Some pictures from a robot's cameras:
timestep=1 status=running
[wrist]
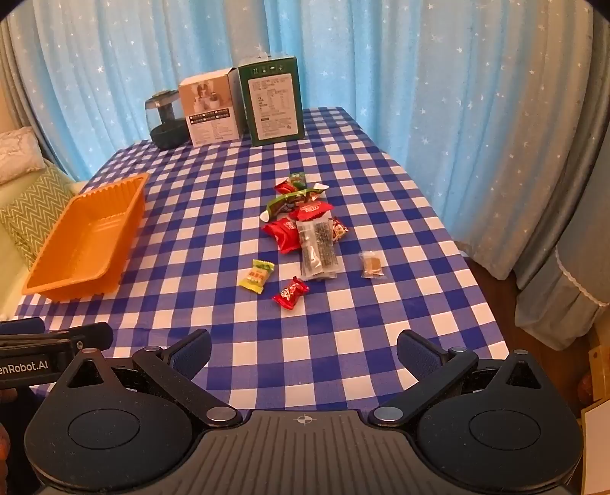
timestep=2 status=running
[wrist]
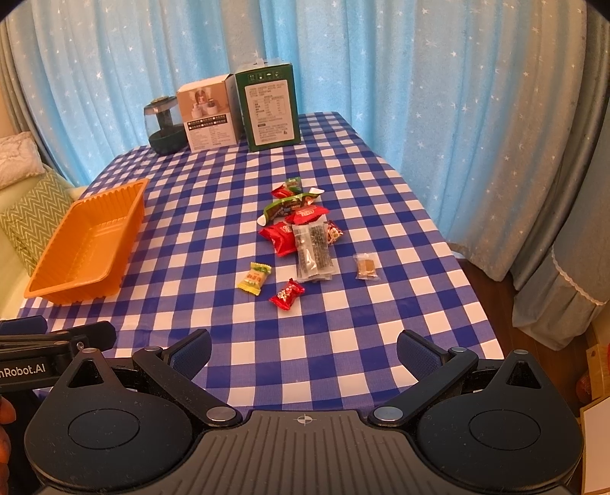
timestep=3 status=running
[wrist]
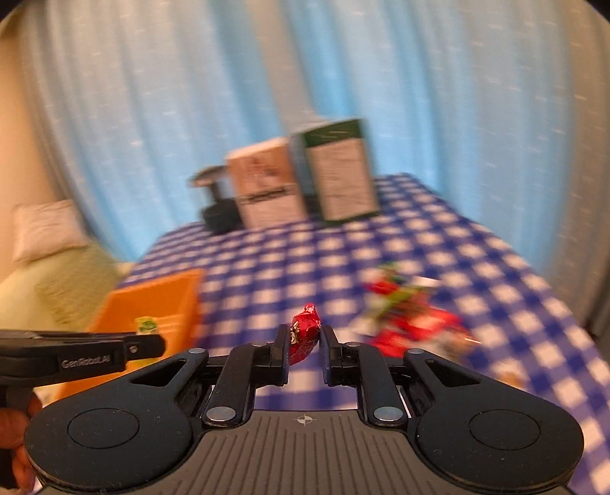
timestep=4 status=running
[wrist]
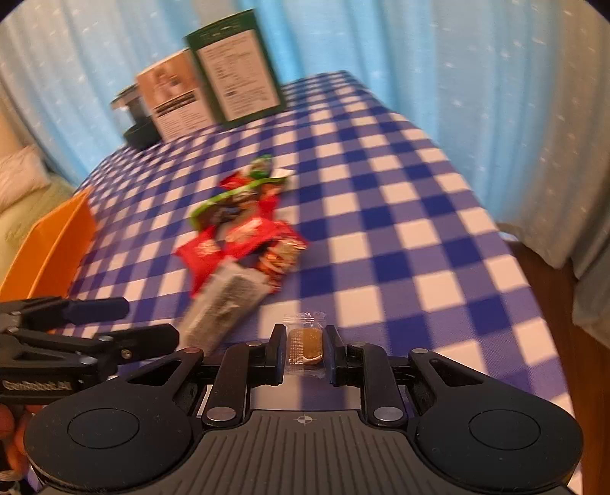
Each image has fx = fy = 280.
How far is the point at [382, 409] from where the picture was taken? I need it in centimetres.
Approximately 5.9 cm
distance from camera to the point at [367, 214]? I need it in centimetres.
Approximately 24.2 cm
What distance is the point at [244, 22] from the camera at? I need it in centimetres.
Approximately 32.4 cm
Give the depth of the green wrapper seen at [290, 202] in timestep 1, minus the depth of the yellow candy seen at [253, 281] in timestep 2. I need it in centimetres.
7.2 cm
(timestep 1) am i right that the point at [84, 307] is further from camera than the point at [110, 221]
No
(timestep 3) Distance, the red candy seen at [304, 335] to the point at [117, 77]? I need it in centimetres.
Approximately 126.7 cm
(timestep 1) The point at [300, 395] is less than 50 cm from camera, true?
Yes
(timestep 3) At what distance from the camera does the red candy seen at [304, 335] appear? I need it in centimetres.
Approximately 13.0 cm
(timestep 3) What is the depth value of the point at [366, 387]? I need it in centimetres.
Approximately 6.9 cm
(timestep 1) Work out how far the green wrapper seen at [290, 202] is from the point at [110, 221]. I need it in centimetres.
Approximately 38.8 cm
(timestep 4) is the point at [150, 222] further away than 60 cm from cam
No
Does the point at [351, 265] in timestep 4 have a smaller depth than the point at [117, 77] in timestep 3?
Yes
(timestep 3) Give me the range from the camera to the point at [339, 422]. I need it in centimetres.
Approximately 5.5 cm
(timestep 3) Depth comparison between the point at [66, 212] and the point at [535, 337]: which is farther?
The point at [66, 212]
